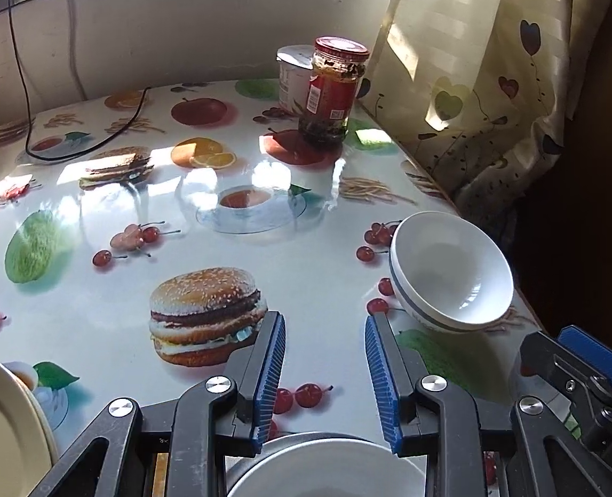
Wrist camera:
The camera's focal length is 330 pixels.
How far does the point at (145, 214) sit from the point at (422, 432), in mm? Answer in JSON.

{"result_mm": 303}

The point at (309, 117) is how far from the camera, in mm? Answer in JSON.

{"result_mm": 387}

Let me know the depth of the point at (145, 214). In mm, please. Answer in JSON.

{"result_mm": 292}

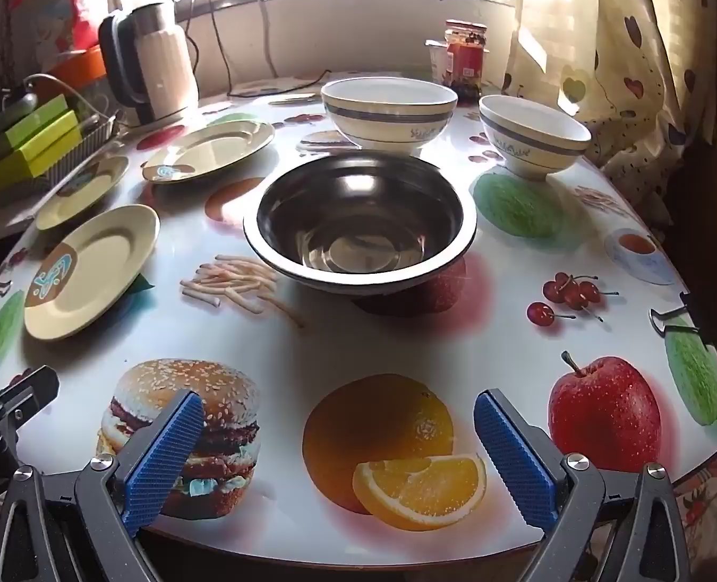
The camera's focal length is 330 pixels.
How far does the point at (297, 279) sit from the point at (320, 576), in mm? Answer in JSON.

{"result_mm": 127}

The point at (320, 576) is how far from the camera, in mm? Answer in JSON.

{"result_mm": 90}

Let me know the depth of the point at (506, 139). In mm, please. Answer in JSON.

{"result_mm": 233}

